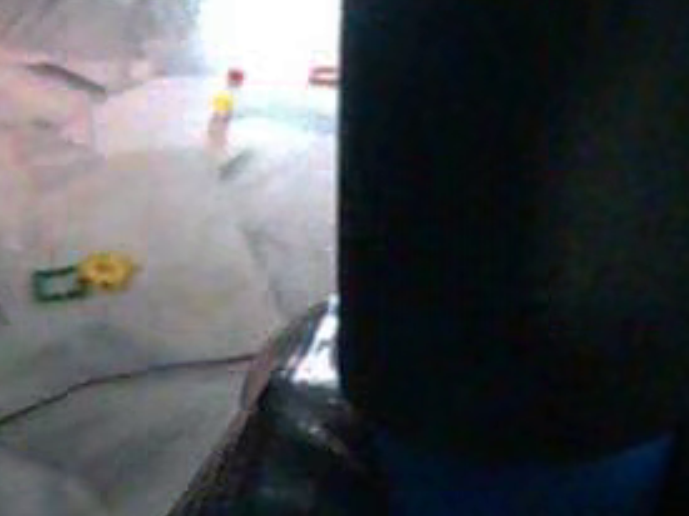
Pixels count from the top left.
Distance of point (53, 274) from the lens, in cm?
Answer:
About 142.2 centimeters.
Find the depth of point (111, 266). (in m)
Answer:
I'd estimate 1.438 meters.
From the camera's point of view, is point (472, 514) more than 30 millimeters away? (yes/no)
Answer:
yes
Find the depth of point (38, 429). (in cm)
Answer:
Close to 117.6 centimeters.
